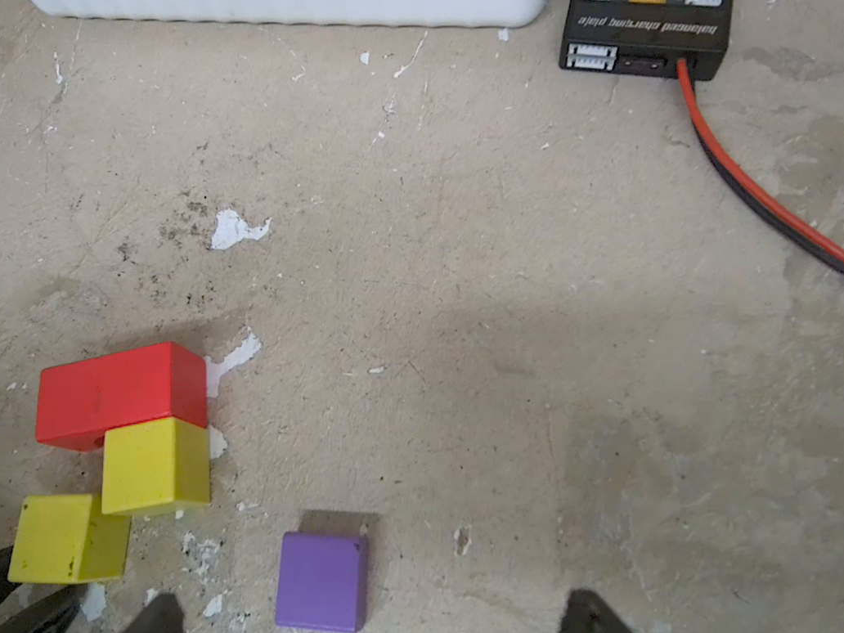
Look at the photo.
**Question:** Viewing this photo on a small screen that starts at the top and scrolls down, which of the purple cube @ (x=320, y=602) or the red block @ (x=102, y=393) comes into view last?
Options: the purple cube | the red block
**Answer:** the purple cube

**Question:** If you convert top-origin pixel y to y-up coordinates using y' = height - y, which has the smaller y', the red block @ (x=102, y=393) or the purple cube @ (x=320, y=602)?
Options: the red block | the purple cube
**Answer:** the purple cube

**Question:** When pixel columns are numbered from the right, which object has the smaller column index, the purple cube @ (x=320, y=602) or the red block @ (x=102, y=393)?
Options: the red block | the purple cube
**Answer:** the purple cube

